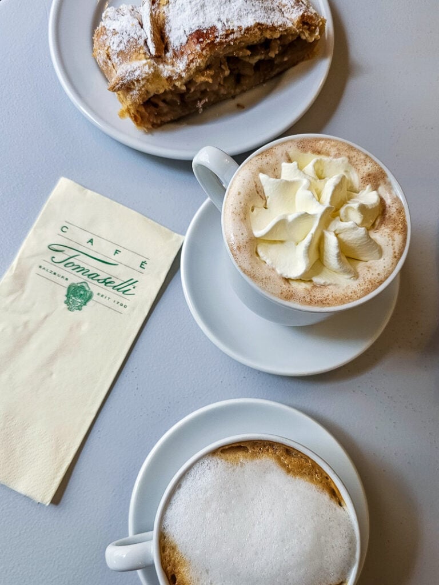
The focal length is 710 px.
* **width (the whipped cream swirl) (mm):** 71
* **the white saucer located at (265, 333) camera distance (mm):** 461
* **breadth of the cup rim located at (335, 307) (mm):** 99
* **width of the white ceramic mug located at (244, 288) (mm):** 111
* **depth reading for the cup rim located at (335, 307) (mm):** 389
